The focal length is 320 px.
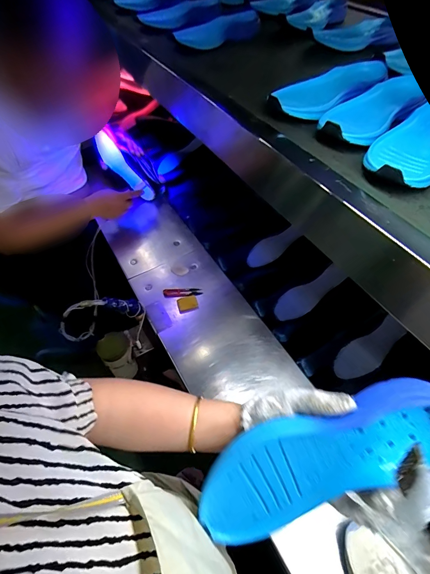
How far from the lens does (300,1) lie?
1059 mm

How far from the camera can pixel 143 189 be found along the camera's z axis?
1013 millimetres

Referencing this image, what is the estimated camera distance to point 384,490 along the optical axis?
0.994ft

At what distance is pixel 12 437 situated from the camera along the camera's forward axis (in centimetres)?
20.5

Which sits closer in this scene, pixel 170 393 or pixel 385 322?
pixel 170 393

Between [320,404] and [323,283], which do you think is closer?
[320,404]

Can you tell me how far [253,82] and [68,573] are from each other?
3.437 ft

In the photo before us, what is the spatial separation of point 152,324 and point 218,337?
17.0 cm

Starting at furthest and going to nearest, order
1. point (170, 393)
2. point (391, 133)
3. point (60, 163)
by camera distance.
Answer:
point (60, 163) → point (391, 133) → point (170, 393)

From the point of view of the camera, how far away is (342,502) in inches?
13.17

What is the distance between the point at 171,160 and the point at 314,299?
84.7cm

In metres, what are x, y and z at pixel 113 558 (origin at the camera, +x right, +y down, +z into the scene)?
(-0.065, 0.175, 0.208)

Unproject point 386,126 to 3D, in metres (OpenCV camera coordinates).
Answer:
(0.271, -0.253, 0.510)

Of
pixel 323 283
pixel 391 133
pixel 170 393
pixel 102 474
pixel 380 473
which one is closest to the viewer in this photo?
pixel 102 474

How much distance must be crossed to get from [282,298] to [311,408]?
1.894 feet

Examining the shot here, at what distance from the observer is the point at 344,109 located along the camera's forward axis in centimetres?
55.5

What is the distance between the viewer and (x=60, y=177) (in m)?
0.970

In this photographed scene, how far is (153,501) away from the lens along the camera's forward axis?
251mm

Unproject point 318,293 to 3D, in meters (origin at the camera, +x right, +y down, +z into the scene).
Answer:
(0.275, 0.017, 0.855)

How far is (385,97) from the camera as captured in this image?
0.575 meters

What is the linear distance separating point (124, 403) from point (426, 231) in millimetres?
406

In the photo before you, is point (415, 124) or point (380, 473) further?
point (415, 124)

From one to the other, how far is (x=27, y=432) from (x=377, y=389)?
299 millimetres
